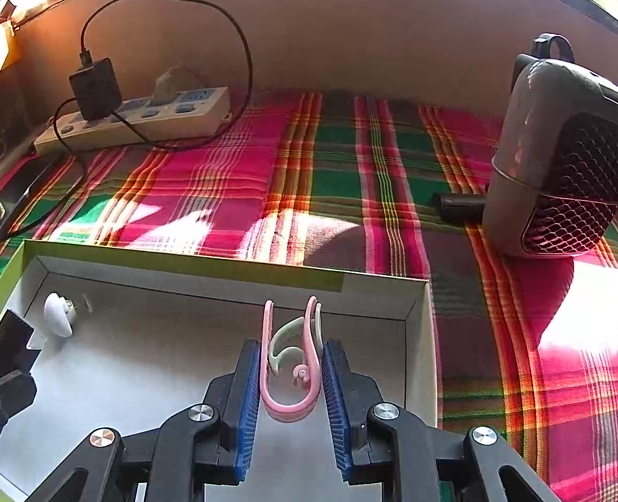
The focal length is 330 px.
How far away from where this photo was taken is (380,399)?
84mm

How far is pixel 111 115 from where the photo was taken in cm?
29.5

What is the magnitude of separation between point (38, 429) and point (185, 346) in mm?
102

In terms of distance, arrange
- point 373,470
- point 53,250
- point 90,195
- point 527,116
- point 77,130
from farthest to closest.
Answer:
point 77,130, point 90,195, point 53,250, point 527,116, point 373,470

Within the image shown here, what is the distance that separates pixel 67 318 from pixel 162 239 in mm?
82

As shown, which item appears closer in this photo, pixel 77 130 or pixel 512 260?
pixel 512 260

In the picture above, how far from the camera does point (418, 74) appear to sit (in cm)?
33.0

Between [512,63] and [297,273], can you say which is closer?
[297,273]

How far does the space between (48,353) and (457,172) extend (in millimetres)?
333

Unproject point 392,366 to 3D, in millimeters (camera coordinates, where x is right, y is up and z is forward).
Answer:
(40, -54, 144)

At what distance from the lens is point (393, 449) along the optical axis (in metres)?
0.064

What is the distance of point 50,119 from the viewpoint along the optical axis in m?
0.356

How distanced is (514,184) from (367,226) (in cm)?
9.7

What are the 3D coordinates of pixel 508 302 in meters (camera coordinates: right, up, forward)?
(0.122, -0.030, 0.170)

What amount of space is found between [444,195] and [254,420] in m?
0.199

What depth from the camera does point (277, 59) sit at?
34.0 centimetres

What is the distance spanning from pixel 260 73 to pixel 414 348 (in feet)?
1.167

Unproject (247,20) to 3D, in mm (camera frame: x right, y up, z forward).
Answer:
(-65, 269, 306)

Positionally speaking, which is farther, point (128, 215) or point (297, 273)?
point (128, 215)

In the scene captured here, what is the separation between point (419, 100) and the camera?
0.355 meters

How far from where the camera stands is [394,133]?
11.73 inches

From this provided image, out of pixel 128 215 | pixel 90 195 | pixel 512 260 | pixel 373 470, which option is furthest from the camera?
pixel 90 195

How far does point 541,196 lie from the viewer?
0.476 feet
